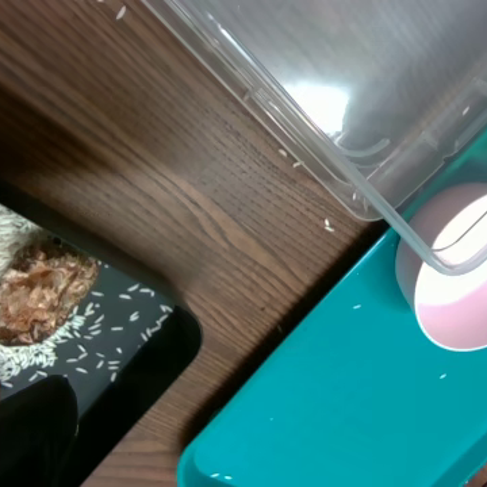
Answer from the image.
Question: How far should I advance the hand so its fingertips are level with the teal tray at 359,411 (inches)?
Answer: About 7.9 in.

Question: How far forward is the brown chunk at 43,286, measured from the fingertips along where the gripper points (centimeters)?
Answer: About 11.5 cm along the axis.

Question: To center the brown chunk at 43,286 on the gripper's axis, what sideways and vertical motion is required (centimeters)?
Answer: It's 12.0 cm left and 4.2 cm down in the gripper's frame.

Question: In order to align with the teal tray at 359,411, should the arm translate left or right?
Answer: The teal tray at 359,411? right.

